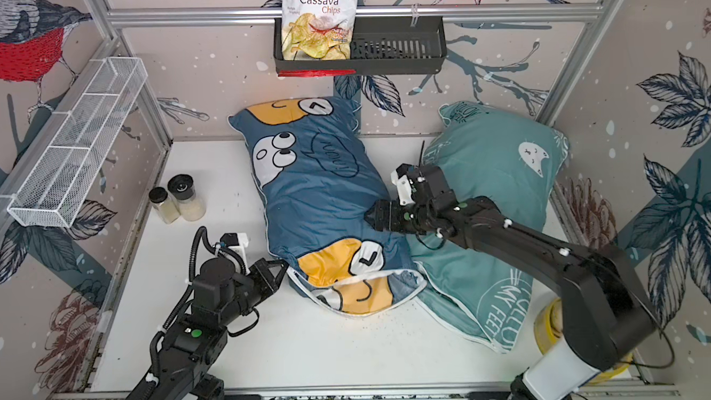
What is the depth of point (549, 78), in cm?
112.1
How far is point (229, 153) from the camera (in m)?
1.24
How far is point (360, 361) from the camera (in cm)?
82.8
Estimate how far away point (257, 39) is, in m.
1.03
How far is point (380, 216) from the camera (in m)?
0.81
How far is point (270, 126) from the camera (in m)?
1.06
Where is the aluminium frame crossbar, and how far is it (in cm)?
(568, 15), 95.3 cm
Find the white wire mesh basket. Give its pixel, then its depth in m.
(78, 136), 0.806 m
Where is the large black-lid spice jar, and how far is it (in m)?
(181, 186), 0.971 m
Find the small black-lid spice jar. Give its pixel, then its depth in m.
(158, 196), 0.975 m
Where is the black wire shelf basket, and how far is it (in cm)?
(364, 45), 107.8 cm
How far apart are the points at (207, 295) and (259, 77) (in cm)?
68.6
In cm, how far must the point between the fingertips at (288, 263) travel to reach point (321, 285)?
8.9
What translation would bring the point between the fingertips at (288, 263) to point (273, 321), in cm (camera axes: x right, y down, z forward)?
-4.2, 14.7, 6.0
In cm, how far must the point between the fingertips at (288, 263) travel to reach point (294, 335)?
17.3
